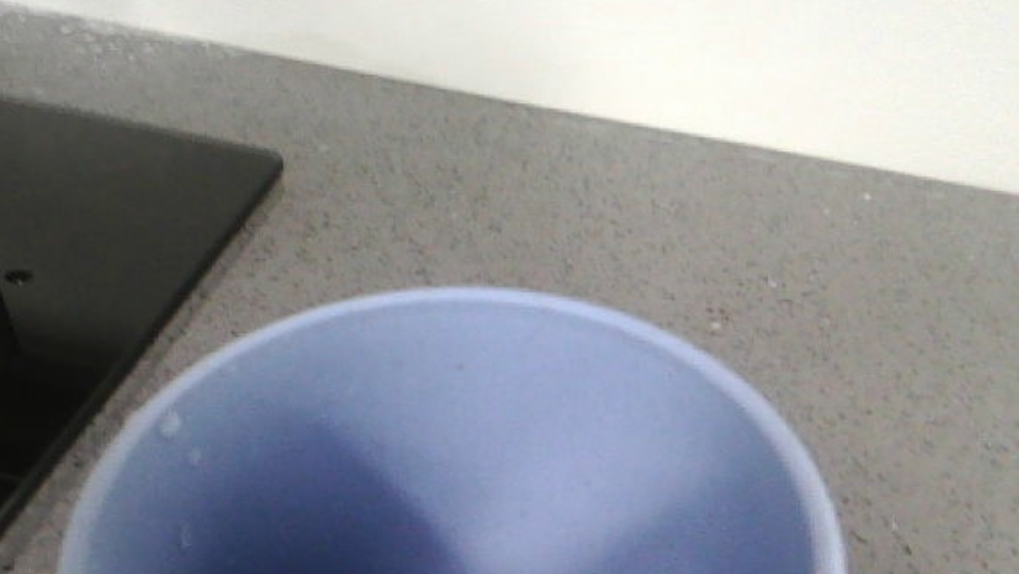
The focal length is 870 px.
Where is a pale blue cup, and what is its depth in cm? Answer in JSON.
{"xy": [449, 548], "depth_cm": 12.8}
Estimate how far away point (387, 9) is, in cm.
42.3
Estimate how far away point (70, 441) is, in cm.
24.3
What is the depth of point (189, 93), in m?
0.404
